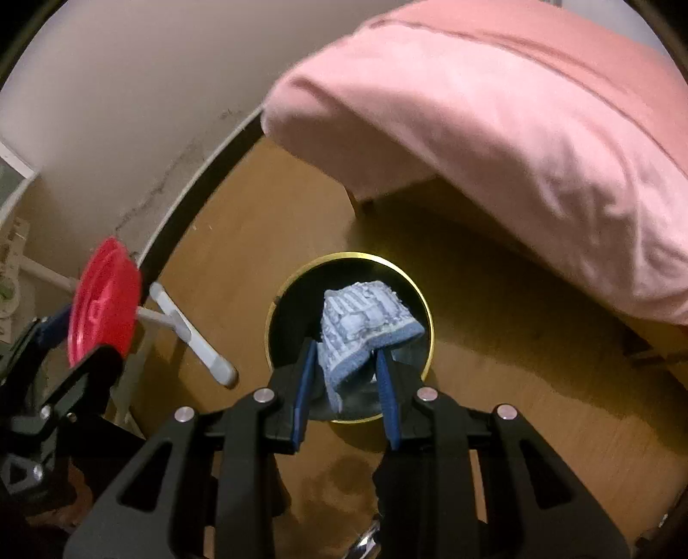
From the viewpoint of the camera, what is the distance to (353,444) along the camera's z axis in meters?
0.517

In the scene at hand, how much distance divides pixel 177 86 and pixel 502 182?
93.3 centimetres

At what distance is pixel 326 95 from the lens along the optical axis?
0.823ft

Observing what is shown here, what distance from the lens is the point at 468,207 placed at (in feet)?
1.303

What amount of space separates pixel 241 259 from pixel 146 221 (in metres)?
0.408

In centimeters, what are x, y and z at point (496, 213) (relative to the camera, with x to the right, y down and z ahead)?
(17.4, -8.1, 26.5)

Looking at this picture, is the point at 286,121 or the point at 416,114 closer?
the point at 416,114

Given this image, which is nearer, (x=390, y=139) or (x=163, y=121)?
(x=390, y=139)

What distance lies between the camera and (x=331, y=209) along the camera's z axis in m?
0.727

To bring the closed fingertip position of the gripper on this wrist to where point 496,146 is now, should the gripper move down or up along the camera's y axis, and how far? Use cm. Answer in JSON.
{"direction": "up", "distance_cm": 16.8}

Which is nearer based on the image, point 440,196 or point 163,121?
point 440,196

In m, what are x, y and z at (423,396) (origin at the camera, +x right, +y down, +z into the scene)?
(0.024, 0.036, 0.076)

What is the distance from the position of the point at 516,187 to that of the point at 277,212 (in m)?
0.684

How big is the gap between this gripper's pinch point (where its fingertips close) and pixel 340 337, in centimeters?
2.9

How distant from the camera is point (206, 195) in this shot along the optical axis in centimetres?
87.1

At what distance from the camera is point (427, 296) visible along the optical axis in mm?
590

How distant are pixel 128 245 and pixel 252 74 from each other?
78.3 cm

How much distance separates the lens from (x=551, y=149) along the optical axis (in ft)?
0.579

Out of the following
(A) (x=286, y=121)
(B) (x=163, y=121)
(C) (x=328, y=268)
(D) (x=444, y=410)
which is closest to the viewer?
(D) (x=444, y=410)

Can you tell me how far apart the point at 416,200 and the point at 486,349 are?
14.09 inches

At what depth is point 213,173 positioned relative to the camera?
852 mm

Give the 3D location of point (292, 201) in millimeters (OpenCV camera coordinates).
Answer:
(-163, -245, 770)

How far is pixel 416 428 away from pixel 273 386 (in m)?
0.050

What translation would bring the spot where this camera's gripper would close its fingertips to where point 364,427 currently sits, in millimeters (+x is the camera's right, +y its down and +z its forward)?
(40, 287, 396)

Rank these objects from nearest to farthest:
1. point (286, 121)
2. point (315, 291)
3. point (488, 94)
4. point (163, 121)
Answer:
point (488, 94) < point (286, 121) < point (315, 291) < point (163, 121)

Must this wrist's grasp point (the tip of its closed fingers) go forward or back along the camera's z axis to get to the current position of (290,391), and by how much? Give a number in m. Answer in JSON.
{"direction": "back", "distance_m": 0.047}

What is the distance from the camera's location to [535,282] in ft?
1.742
